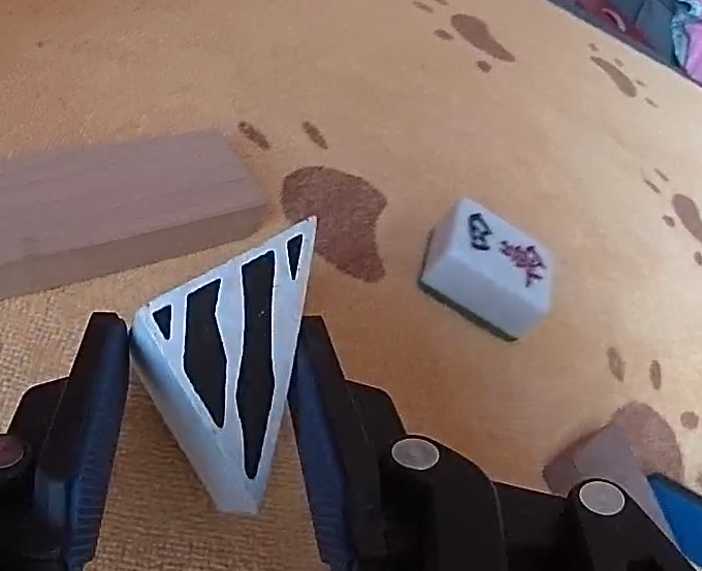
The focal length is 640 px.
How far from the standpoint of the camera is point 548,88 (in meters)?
0.334

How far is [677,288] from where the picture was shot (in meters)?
0.276

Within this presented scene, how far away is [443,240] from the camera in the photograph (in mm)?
192

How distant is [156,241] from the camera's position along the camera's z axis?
0.481 feet

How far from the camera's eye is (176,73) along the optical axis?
0.657 feet

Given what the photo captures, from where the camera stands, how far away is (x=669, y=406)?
22.2 cm

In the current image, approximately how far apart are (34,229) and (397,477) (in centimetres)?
9.5

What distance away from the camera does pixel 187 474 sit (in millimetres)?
129

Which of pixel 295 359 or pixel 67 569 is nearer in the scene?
pixel 67 569

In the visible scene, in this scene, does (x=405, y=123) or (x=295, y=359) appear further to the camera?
(x=405, y=123)

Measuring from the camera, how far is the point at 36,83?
6.64 inches

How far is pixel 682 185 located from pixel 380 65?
0.219 m

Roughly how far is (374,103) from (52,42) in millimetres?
124

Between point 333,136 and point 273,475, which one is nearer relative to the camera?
point 273,475

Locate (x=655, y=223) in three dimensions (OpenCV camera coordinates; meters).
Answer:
(0.157, -0.024, 0.300)

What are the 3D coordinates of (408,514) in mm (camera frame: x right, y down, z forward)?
(9, 31, 82)

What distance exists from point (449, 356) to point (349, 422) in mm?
96

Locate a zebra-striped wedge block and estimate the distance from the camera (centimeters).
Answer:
[237,353], 10.8 centimeters
